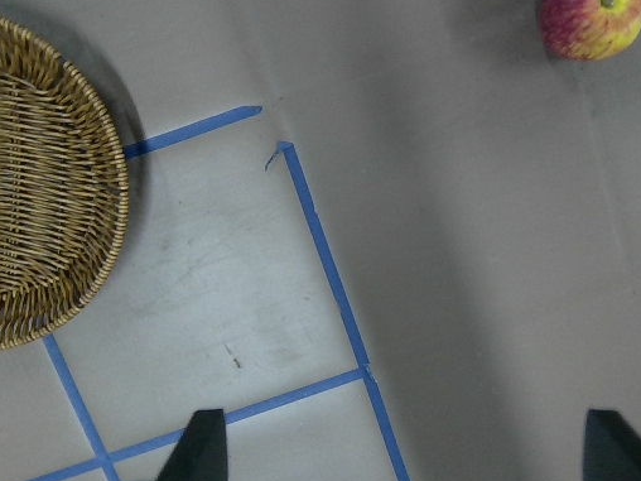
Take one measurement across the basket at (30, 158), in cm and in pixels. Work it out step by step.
Physical size: about 21.6 cm
Opposite edges: (32, 34), (32, 340)
Size in pixels = 340 - 34 = 306 px
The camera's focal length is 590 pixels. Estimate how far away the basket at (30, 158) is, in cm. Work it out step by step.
Distance = focal length * physical size / size in pixels = 590 * 21.6 / 306 = 41.6 cm
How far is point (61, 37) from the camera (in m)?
0.426
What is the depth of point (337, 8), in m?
0.435
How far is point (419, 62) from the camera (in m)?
0.448
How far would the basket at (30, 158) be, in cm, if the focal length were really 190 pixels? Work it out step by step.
Distance = focal length * physical size / size in pixels = 190 * 21.6 / 306 = 13.4 cm
